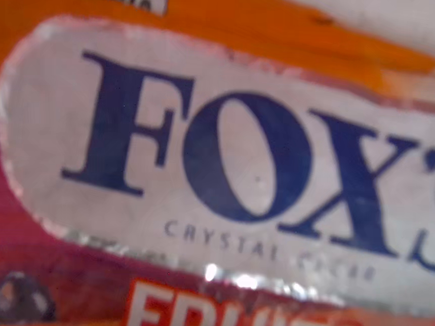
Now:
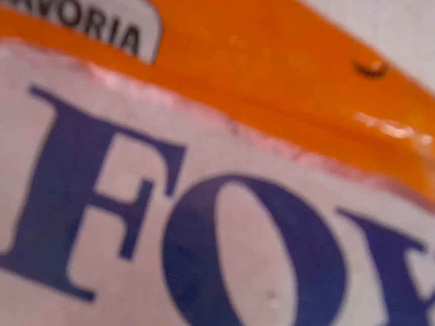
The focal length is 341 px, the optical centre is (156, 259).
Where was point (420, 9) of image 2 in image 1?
out of view
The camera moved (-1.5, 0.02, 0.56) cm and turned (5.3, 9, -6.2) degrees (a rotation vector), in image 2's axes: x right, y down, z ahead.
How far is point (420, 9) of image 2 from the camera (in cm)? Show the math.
In image 1: out of view, so can't triangulate
Depth ≈ 7.5 cm
